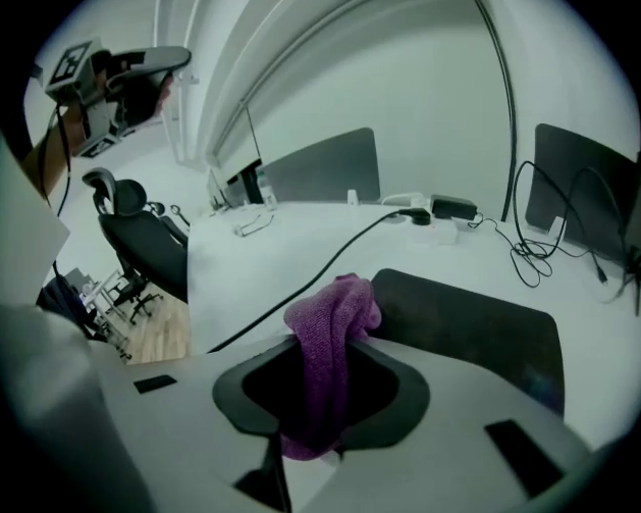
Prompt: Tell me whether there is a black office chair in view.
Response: Yes, on the left.

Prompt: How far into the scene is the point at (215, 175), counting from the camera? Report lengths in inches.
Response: 89.6

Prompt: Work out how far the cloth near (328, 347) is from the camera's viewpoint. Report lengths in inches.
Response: 3.4

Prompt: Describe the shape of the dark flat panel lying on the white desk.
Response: It is roughly rectangular with rounded corners.

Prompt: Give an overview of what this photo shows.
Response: A wide-angle camera looks over a white desk in an office-like room, with a purple cloth near the gripper in the foreground. Dark panels, black cables and a small black box are on or around the desk. Office chairs stand on a wooden floor to the left.

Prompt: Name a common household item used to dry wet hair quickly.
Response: A hair dryer.

